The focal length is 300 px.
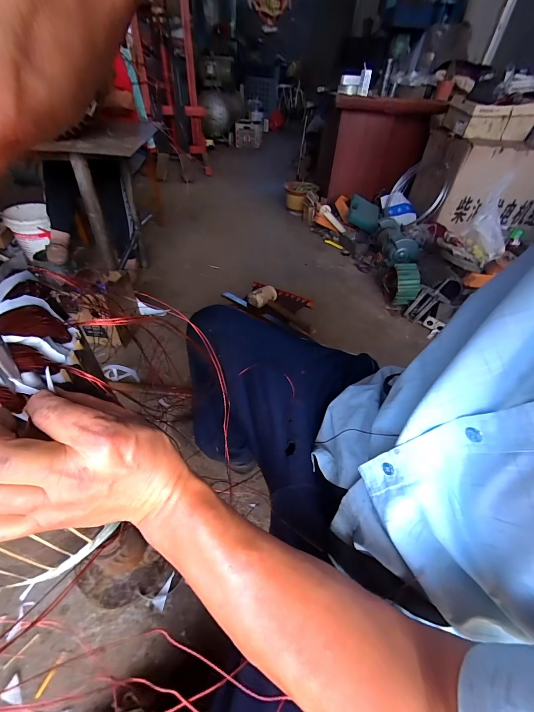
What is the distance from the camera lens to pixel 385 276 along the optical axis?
141.3cm

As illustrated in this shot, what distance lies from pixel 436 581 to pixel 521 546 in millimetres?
103

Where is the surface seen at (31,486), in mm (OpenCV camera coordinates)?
(-137, 76, 172)

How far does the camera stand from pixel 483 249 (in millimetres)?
1221

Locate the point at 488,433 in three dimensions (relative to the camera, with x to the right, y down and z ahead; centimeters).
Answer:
(16.6, 5.8, 22.2)

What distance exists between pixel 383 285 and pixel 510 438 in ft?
4.590

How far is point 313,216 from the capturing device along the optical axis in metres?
1.945

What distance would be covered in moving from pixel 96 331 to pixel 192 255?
933 millimetres

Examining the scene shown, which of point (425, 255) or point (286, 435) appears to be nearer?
point (286, 435)

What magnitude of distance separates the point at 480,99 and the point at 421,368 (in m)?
1.615

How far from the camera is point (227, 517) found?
0.230 meters

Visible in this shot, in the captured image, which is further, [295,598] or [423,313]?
[423,313]

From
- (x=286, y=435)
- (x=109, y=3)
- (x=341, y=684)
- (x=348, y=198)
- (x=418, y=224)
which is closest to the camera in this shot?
(x=109, y=3)

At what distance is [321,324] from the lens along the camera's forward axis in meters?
1.308

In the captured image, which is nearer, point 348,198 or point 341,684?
point 341,684

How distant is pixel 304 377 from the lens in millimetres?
478

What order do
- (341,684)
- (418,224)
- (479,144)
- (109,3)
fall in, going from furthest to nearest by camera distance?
(418,224), (479,144), (341,684), (109,3)

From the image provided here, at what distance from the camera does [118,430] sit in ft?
0.654

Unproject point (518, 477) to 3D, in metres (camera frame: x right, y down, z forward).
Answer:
(0.165, 0.080, 0.193)

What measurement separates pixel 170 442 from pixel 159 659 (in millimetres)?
607

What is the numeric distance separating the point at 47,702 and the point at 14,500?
0.653m

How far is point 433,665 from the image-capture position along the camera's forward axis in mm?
196

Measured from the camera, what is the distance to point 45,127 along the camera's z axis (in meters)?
0.098
